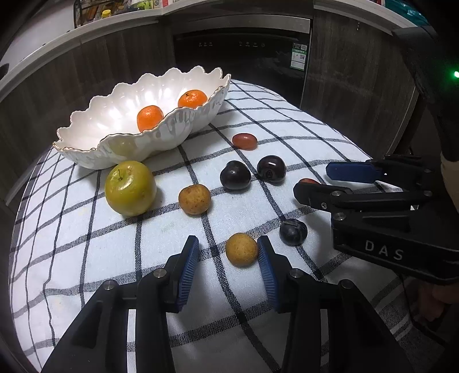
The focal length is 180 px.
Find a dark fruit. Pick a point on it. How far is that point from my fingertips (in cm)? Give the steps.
Where the fingertips would meet: pixel (227, 241), depth: about 13.1 cm
Dark fruit: pixel (293, 231), depth: about 12.0 cm
Ahead = object depth - fingertip depth = 12.0 - 13.1 = -1.1 cm
Right of the fingertips: about 4.9 cm
Down from the fingertips: about -0.8 cm
Total distance = sqrt(ahead^2 + right^2 + down^2) = sqrt((-1.1)^2 + 4.9^2 + (-0.8)^2) = 5.1 cm
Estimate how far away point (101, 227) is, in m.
0.139
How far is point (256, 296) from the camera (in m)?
0.102
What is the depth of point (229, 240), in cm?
11.6
